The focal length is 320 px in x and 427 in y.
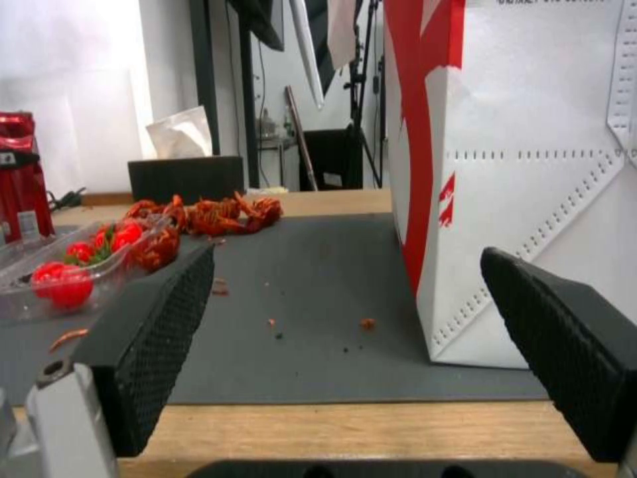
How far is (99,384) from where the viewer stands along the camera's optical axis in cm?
7.1

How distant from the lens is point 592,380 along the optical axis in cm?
7.4

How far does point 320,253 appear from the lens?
42.4 cm

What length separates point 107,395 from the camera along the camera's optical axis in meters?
0.071

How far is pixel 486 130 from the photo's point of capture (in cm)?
17.9

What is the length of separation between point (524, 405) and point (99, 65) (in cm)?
94.0

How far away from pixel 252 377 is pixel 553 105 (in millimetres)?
220

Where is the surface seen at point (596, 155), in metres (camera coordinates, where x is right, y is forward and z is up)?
(0.155, 0.177, 0.035)

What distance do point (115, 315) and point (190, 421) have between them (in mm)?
127

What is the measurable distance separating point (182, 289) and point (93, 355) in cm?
2.8

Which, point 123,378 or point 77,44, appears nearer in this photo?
point 123,378

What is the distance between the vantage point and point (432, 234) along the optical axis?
202 millimetres

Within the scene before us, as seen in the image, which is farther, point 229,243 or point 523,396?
point 229,243

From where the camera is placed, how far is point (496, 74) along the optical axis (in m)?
0.173

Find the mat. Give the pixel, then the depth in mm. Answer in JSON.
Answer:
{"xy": [312, 318], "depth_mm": 282}

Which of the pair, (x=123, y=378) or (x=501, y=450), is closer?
(x=123, y=378)

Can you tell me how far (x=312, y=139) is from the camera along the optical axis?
281.6cm

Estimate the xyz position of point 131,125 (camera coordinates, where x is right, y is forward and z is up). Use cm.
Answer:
(-45.0, 76.6, 20.4)
